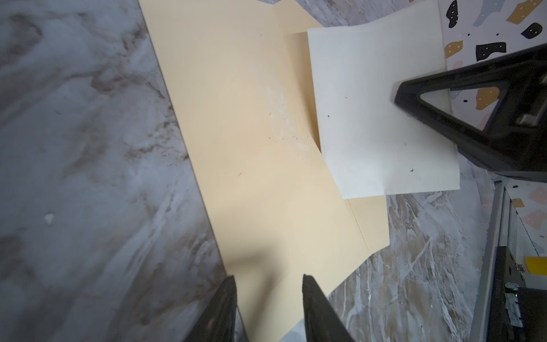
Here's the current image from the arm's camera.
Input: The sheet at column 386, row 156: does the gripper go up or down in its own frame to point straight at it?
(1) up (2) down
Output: (1)
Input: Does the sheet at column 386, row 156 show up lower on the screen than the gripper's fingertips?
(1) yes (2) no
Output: (2)
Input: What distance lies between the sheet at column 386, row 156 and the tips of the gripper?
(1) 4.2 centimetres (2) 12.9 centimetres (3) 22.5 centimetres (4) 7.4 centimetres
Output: (2)
